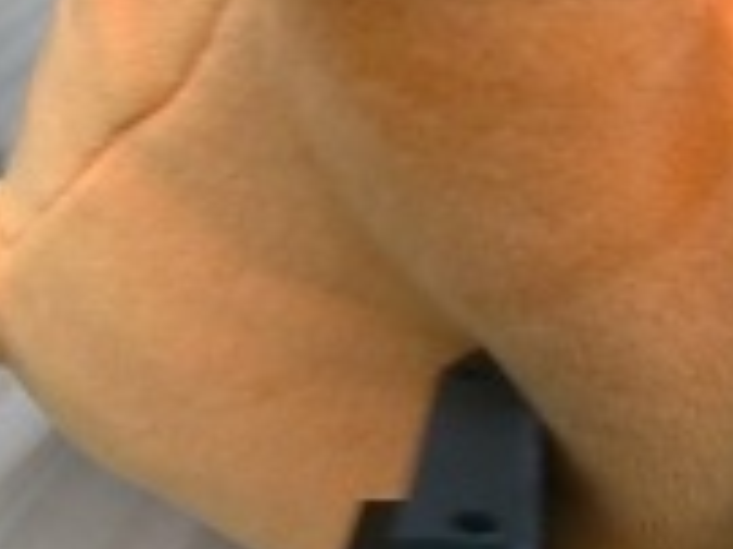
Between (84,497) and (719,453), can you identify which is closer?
(719,453)

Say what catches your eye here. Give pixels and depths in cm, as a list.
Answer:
- orange plush toy (643, 116): 8.2 cm

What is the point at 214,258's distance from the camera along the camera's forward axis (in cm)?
10.6

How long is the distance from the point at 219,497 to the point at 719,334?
0.06m

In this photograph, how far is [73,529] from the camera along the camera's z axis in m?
0.18

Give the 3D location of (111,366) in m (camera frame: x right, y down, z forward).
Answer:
(-0.025, 0.009, 0.123)

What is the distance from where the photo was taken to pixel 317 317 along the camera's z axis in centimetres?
10.3

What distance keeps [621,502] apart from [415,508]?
0.02 m

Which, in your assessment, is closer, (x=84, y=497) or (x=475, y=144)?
(x=475, y=144)

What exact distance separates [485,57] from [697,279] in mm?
22

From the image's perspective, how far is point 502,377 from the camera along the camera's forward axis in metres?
0.09

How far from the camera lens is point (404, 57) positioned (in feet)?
0.26

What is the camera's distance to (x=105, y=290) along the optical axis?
117 mm

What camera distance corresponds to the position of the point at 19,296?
132 millimetres

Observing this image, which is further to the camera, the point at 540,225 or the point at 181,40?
the point at 181,40

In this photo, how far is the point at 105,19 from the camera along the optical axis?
10.8 centimetres

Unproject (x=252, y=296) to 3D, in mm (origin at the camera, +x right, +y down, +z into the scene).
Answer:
(-9, 2, 105)
